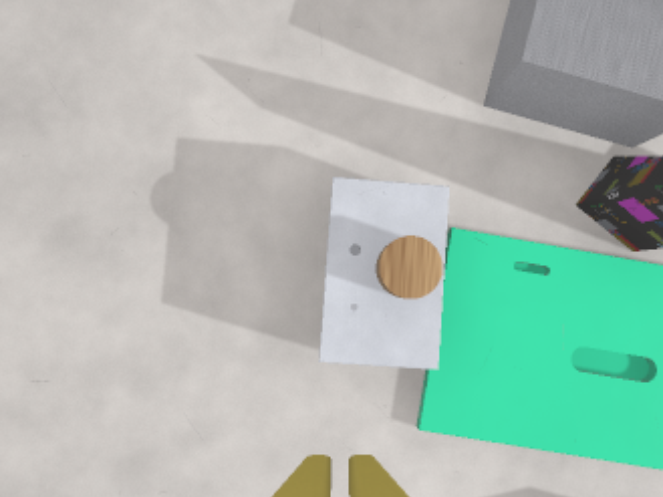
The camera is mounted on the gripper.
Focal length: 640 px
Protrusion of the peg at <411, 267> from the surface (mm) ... 25 mm
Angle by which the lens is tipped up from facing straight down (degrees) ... 4 degrees
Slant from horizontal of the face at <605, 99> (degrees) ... 90 degrees
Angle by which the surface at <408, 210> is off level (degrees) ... 0 degrees
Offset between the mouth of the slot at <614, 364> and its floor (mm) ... 10 mm
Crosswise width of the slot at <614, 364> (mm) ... 16 mm
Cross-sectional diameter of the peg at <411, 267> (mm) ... 33 mm
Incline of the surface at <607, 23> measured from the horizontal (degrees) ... 0 degrees
